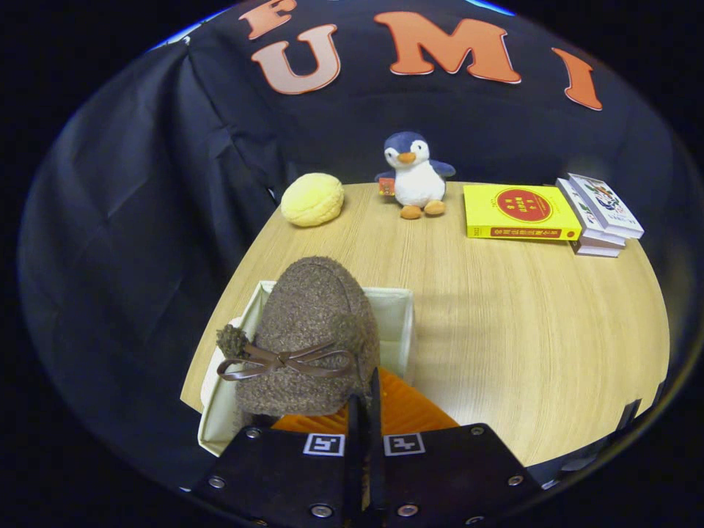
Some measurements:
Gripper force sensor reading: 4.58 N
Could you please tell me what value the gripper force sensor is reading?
The gripper force sensor is reading 4.58 N.
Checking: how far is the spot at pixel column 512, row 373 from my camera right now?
0.271 meters
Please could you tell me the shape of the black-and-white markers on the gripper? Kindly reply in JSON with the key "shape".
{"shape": "square"}
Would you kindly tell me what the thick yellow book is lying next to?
The thick yellow book is lying next to a stack of other books.
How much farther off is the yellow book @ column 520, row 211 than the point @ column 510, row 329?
0.110 meters
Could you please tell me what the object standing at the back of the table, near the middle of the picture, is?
It is a plush penguin toy.
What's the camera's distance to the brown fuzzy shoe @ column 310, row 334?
0.129 meters
